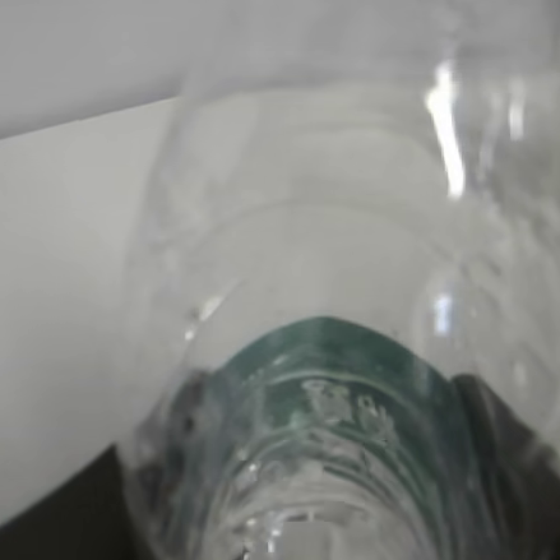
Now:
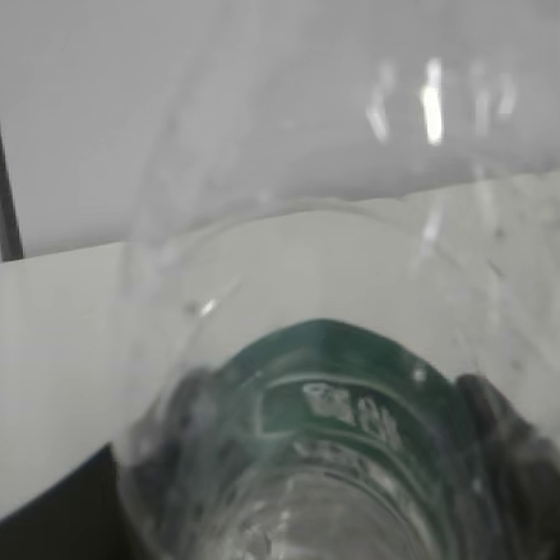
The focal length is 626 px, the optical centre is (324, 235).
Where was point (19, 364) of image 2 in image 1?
out of view
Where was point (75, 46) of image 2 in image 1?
out of view
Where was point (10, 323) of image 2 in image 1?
out of view
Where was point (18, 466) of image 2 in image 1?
out of view
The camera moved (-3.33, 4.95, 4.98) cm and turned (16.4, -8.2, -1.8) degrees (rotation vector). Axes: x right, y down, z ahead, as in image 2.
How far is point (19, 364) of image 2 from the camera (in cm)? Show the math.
In image 1: out of view, so can't triangulate
Depth ≈ 21.0 cm
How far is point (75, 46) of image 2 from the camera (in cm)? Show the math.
In image 1: out of view, so can't triangulate
Depth ≈ 24.2 cm
